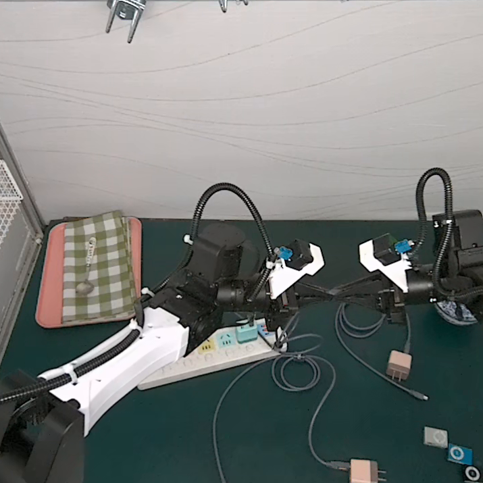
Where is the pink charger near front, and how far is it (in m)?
(364, 473), 0.828 m
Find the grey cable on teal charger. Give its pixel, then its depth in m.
(216, 459), 0.874 m
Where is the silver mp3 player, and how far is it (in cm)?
(432, 436), 89.0 cm
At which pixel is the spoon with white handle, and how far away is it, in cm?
(86, 288), 109.1 cm
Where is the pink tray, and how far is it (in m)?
(49, 309), 1.055 m
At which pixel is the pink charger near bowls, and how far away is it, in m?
(398, 363), 0.975 m
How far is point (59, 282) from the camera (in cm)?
109.7
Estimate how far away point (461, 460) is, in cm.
86.3
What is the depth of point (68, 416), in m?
0.447
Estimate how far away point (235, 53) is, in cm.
92.6
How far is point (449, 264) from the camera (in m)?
0.664
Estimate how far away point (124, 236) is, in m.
1.192
